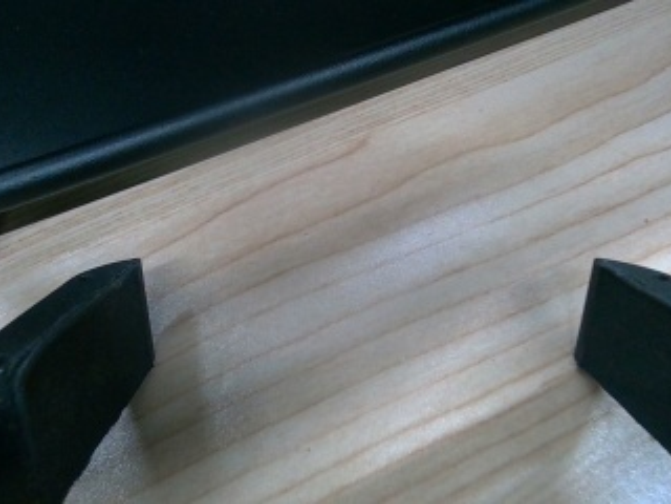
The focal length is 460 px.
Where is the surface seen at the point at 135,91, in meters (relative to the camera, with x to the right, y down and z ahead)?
(-0.051, -0.040, 0.112)

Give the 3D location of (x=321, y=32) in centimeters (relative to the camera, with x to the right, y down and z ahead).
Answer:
(-0.4, -5.9, 12.3)

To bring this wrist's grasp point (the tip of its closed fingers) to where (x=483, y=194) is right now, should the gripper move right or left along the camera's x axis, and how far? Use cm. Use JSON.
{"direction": "right", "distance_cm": 3.3}

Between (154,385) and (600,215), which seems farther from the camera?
(600,215)

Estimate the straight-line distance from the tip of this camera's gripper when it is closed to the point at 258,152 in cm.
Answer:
4.5

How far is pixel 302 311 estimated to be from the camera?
0.108m

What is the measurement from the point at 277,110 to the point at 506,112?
0.067 meters

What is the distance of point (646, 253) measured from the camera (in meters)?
0.115

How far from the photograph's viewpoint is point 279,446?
0.317ft

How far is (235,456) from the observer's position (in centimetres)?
9.5

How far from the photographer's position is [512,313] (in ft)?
0.358

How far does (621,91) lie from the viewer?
13.6 centimetres

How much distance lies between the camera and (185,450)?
9.5 cm

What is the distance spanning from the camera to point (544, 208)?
12.0cm

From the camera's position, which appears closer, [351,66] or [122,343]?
[122,343]

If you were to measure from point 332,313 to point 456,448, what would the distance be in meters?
0.039

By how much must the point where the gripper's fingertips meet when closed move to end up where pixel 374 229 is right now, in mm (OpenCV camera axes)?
(4, -13, 2)

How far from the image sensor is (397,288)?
0.363ft

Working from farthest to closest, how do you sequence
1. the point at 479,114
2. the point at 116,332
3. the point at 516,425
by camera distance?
the point at 479,114
the point at 516,425
the point at 116,332

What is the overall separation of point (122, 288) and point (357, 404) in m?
0.055

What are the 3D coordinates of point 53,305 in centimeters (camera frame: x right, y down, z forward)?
(-4.2, 0.8, 6.6)

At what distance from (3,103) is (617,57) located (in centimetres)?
17.3

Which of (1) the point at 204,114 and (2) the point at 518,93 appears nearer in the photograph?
(1) the point at 204,114

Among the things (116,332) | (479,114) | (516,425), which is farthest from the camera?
(479,114)

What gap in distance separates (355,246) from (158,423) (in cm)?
6.0

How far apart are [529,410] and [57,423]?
3.57 inches

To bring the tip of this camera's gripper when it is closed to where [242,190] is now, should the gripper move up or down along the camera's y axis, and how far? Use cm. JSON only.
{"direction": "up", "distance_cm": 2.4}
